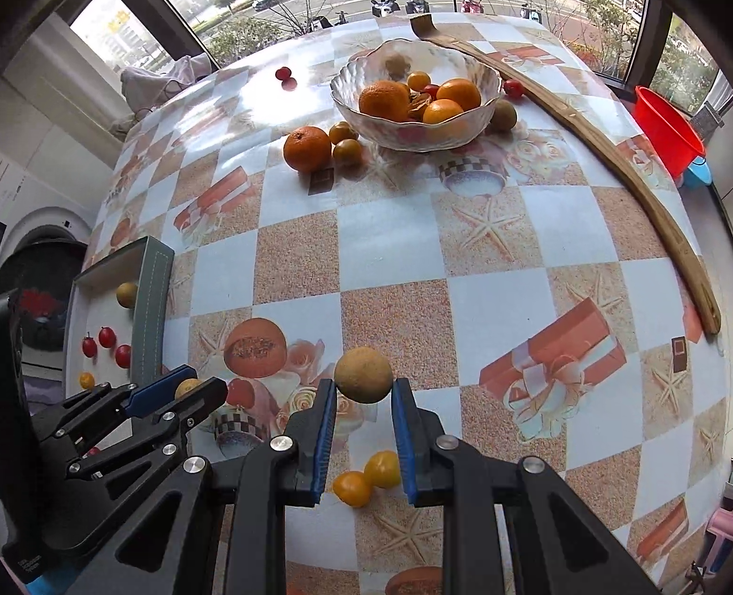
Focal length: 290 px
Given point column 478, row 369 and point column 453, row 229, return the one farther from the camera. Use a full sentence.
Comparing how far point column 478, row 369 and point column 453, row 229 are from the camera, the farther is point column 453, row 229.

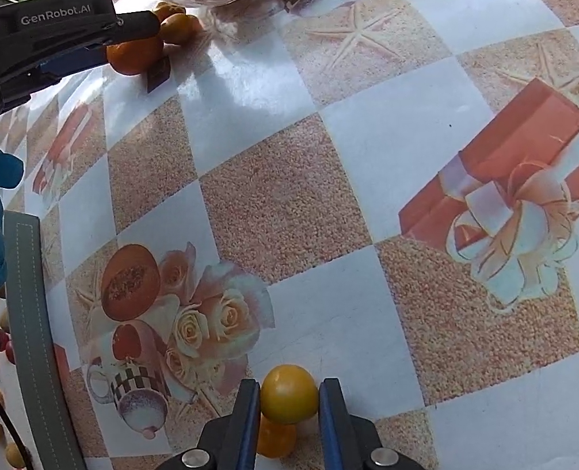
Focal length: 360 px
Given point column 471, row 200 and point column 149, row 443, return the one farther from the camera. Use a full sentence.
Comparing how far point column 471, row 200 and point column 149, row 443 are from the camera, the farther is point column 149, row 443.

